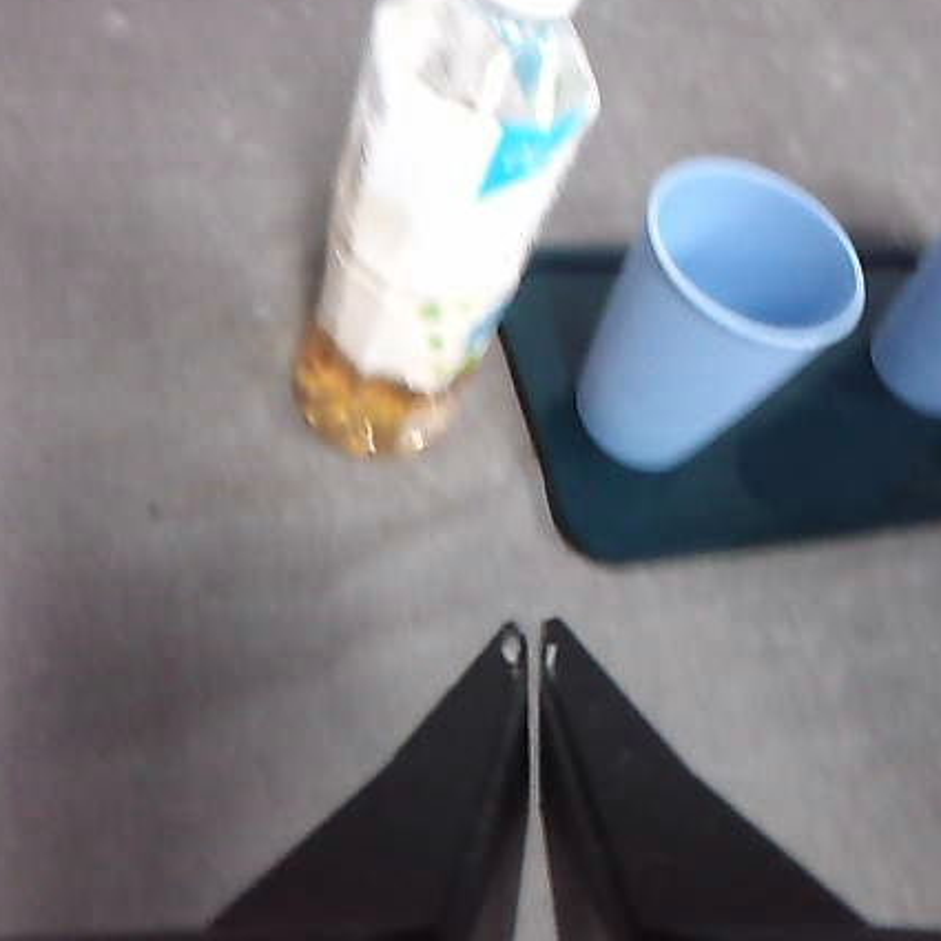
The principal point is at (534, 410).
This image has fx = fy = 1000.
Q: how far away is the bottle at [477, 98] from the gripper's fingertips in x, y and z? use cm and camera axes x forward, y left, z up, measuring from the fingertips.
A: [12.9, 1.6, 10.8]
